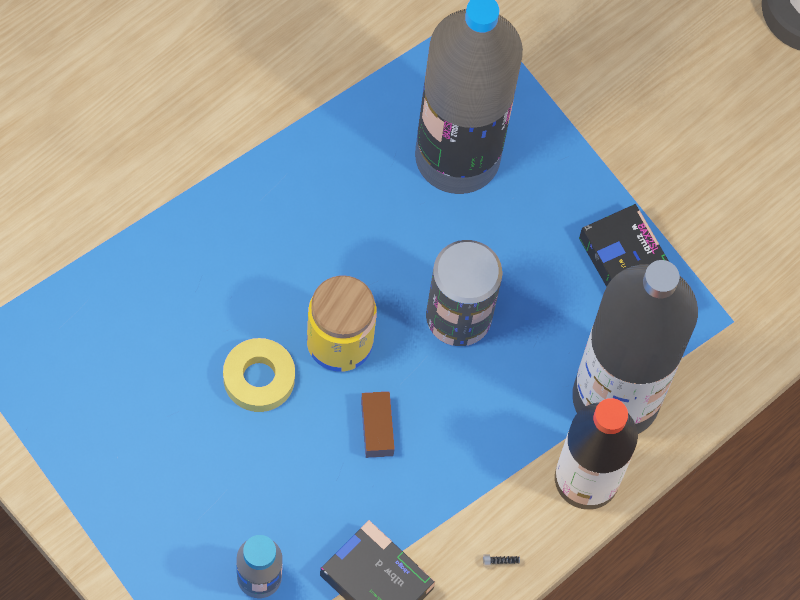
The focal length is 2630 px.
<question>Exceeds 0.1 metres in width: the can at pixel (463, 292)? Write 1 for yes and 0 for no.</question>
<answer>0</answer>
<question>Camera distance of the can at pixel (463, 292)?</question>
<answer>about 2.5 metres</answer>
